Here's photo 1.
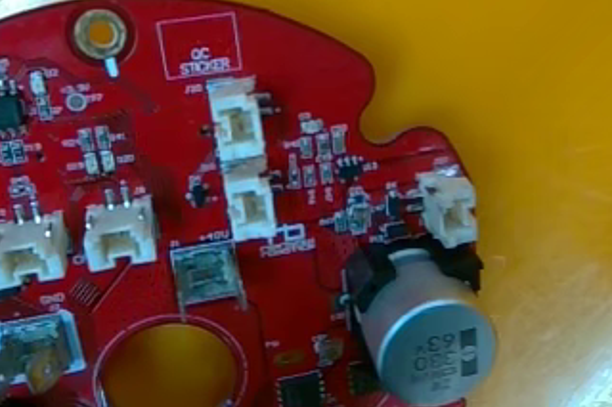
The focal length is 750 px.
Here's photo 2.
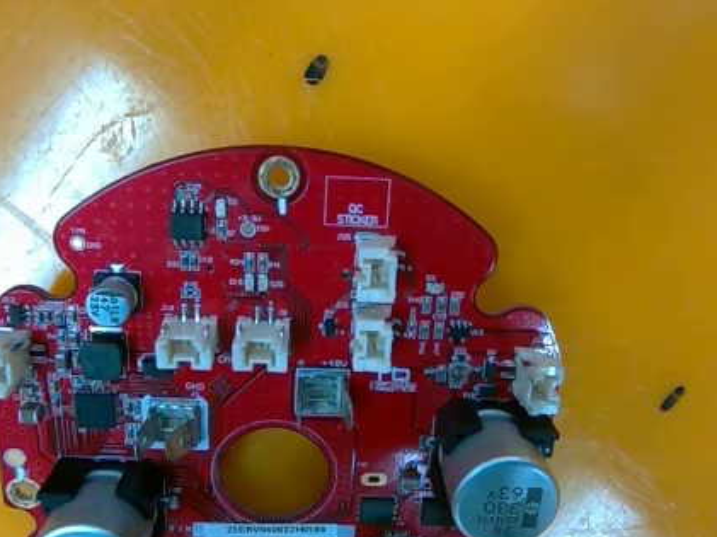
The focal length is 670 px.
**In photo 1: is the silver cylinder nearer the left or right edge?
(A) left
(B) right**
(B)

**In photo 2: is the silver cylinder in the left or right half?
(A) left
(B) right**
(B)

